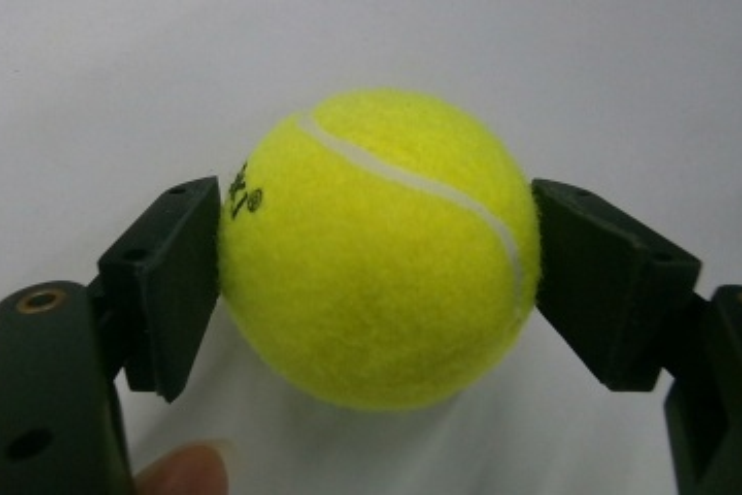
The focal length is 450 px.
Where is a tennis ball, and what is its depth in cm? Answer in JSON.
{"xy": [378, 223], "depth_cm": 7.2}
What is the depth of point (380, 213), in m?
0.072
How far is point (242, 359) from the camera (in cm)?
11.5
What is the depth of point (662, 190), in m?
0.168
